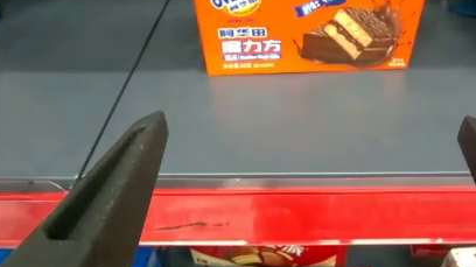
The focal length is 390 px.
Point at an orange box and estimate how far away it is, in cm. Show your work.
Pixel: (309, 1)
Endpoints: (195, 7), (422, 2)
Span in pixels = sqrt((422 - 195)^2 + (7 - 2)^2) = 227 px
Actual span: about 17.4 cm
Depth = focal length * actual span / span in pixels = 390 * 17.4 / 227 = 29.9 cm
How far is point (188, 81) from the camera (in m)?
0.326
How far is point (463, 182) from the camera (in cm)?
24.8
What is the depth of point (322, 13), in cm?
30.0
